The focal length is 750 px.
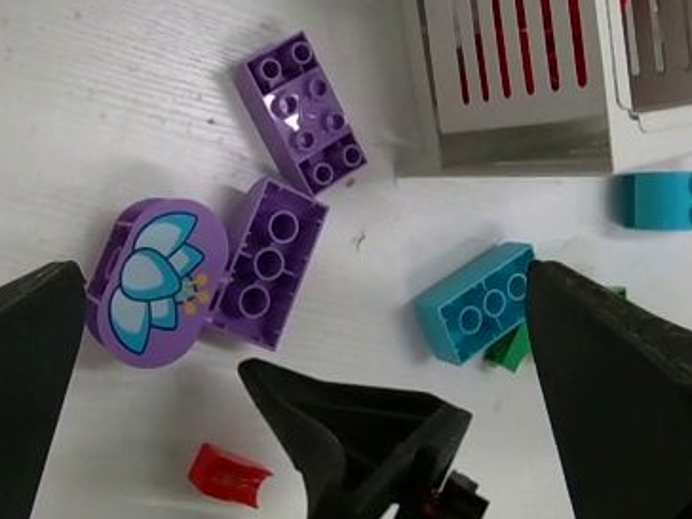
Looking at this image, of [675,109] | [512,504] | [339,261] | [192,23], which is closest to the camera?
[675,109]

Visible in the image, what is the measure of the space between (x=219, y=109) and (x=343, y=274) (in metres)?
0.093

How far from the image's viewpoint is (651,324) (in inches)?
4.24

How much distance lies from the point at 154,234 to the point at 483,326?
173 mm

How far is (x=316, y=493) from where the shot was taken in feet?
0.632

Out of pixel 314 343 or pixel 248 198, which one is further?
pixel 314 343

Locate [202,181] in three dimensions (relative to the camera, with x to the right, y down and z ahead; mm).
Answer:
(-60, -33, 306)

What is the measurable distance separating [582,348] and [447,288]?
0.238 meters

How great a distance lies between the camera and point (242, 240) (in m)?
0.293

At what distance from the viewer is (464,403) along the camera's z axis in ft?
1.254

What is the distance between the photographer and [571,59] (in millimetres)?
259

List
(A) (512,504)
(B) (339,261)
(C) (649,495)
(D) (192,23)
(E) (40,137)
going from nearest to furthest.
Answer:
(C) (649,495), (E) (40,137), (D) (192,23), (B) (339,261), (A) (512,504)

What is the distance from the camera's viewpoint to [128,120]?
28.9 centimetres

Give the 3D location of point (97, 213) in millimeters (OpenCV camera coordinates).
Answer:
(-96, -18, 286)

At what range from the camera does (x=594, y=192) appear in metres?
0.417

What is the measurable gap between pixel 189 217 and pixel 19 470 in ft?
0.516

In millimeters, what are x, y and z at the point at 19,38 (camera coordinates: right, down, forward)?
(-121, -82, 266)

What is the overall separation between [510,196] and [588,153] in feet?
0.413

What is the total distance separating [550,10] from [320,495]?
7.36 inches

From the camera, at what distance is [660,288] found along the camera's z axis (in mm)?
449

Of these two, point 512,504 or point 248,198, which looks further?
point 512,504

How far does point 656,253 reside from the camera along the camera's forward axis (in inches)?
17.53

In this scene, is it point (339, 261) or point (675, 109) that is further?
point (339, 261)
